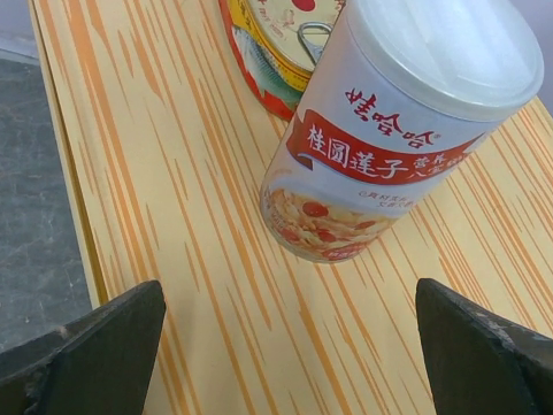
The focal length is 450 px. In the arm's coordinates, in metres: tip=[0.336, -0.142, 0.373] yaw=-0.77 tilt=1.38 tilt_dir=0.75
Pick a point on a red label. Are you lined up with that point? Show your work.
Red label: pixel (316, 139)
Spot straight below the gripper: (260, 332)
Error right in the picture ~ 0.006 m
Error up in the picture ~ 0.051 m
Picture right, in the arm's axes = (cos(yaw), sin(yaw)) = (cos(-0.77), sin(-0.77)) = (0.718, -0.696)
Picture up, in the arm's axes = (-sin(yaw), cos(yaw)) = (0.696, 0.718)
Move = error right * picture right + error up * picture up = 0.006 * (0.718, -0.696) + 0.051 * (0.696, 0.718) = (0.040, 0.032) m
Target = tip + move = (0.336, -0.142) + (0.040, 0.032) = (0.376, -0.110) m
Distance to move = sqrt(0.040**2 + 0.032**2) = 0.051 m
Lined up (within 0.02 m)? 0.051 >= 0.02, so no
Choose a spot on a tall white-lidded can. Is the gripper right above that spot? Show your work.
Tall white-lidded can: pixel (431, 59)
Spot straight below the gripper: (260, 332)
Error right in the picture ~ 0.026 m
Error up in the picture ~ 0.046 m
Picture right, in the arm's axes = (cos(yaw), sin(yaw)) = (cos(-0.77), sin(-0.77)) = (0.718, -0.696)
Picture up, in the arm's axes = (-sin(yaw), cos(yaw)) = (0.696, 0.718)
Move = error right * picture right + error up * picture up = 0.026 * (0.718, -0.696) + 0.046 * (0.696, 0.718) = (0.051, 0.015) m
Target = tip + move = (0.336, -0.142) + (0.051, 0.015) = (0.387, -0.127) m
Distance to move = sqrt(0.051**2 + 0.015**2) = 0.053 m
Lined up (within 0.02 m)? 0.053 >= 0.02, so no
